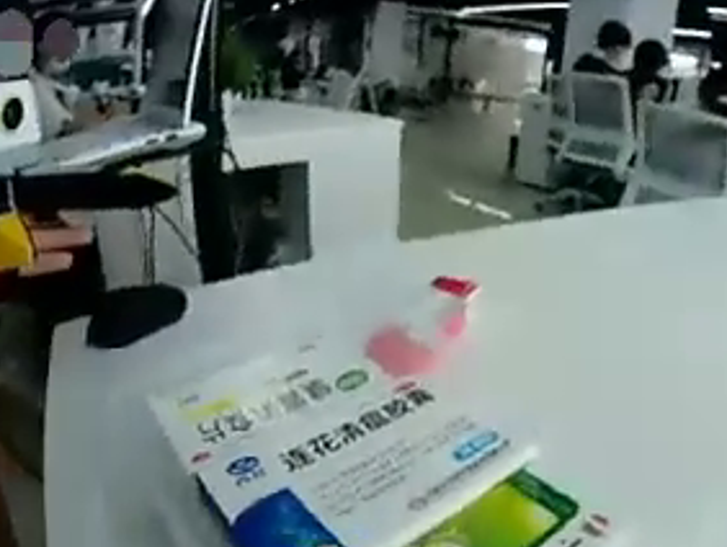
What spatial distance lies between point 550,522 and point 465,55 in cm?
556.4

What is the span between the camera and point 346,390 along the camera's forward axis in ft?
0.859

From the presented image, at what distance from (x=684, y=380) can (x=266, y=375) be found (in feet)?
0.985

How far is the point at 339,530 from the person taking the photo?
0.588 ft

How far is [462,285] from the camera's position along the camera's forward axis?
0.472 meters

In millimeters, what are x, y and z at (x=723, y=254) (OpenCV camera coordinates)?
(485, -34, 632)

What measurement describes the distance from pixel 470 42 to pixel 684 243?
5043 mm

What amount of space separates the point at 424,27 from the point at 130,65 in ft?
9.777

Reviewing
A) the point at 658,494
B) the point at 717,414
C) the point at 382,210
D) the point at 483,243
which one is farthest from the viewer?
the point at 382,210

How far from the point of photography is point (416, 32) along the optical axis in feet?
17.380

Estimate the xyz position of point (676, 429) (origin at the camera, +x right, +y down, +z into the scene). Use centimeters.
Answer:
(19.9, 10.2, 30.1)

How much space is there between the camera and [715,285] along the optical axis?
527 millimetres

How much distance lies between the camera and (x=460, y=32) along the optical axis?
517.8 centimetres

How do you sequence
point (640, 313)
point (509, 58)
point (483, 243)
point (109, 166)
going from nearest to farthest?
1. point (640, 313)
2. point (109, 166)
3. point (483, 243)
4. point (509, 58)

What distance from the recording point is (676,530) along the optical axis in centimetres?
22.3

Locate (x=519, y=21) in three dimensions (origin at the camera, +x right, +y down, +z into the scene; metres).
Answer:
(1.493, -2.732, 5.291)

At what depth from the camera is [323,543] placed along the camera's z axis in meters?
0.174

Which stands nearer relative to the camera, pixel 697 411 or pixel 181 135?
pixel 697 411

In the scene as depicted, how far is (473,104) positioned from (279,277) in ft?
16.507

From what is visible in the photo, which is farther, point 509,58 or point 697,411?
point 509,58

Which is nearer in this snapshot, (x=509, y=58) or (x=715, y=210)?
(x=715, y=210)

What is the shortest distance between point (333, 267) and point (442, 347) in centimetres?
22.2

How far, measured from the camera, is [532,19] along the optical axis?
529.3 cm
